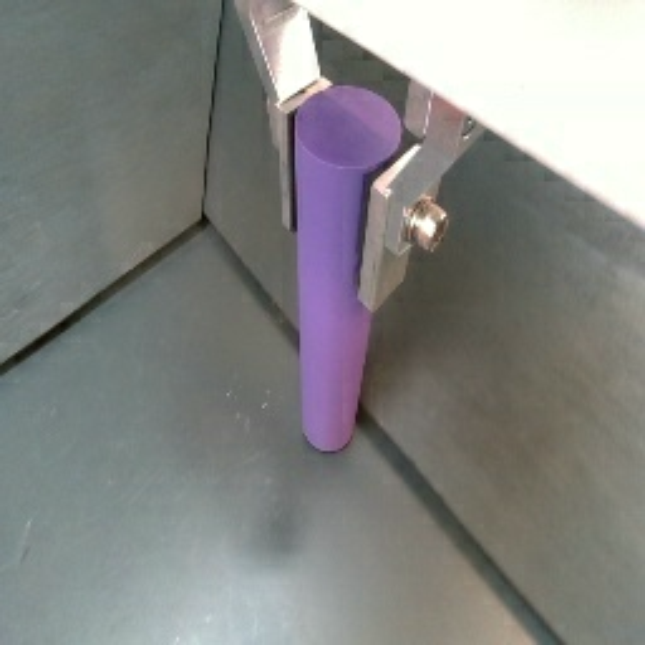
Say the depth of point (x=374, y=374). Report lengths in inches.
About 9.1 in

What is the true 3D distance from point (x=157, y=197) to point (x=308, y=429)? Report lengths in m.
About 0.182 m

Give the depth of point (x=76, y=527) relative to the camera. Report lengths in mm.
About 217 mm

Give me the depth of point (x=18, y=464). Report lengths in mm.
About 234 mm

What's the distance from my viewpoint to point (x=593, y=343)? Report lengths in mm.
About 177 mm

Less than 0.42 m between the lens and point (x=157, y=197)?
Yes

